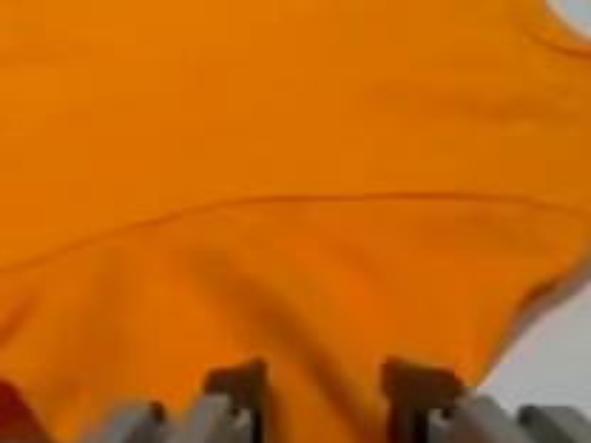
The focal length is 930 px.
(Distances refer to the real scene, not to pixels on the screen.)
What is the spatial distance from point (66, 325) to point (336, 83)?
0.532ft

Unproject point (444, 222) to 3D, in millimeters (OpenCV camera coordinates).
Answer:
(45, 0, 282)

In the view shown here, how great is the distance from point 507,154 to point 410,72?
69 millimetres

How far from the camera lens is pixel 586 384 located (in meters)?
0.24

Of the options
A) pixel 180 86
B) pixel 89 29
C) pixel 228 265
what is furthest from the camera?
pixel 89 29

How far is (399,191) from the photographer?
0.990ft

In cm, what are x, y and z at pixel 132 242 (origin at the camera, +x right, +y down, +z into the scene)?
(-4.8, 0.6, 27.4)

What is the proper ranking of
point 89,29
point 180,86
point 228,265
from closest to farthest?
point 228,265
point 180,86
point 89,29

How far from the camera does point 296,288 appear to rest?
25.4 centimetres

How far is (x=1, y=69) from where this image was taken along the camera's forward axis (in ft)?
1.28

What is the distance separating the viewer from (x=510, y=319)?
247 millimetres

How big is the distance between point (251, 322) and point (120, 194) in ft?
0.28

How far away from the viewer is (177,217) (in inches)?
11.32

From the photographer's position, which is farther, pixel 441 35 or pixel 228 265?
pixel 441 35

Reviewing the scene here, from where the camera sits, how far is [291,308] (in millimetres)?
246

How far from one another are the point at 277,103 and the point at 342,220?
0.277 feet

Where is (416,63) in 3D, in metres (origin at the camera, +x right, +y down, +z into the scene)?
(0.049, -0.064, 0.374)

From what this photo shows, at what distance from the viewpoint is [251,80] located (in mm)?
371

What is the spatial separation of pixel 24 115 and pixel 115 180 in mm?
66

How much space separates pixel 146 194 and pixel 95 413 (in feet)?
0.31

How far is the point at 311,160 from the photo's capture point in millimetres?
321

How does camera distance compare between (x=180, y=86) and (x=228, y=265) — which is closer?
(x=228, y=265)
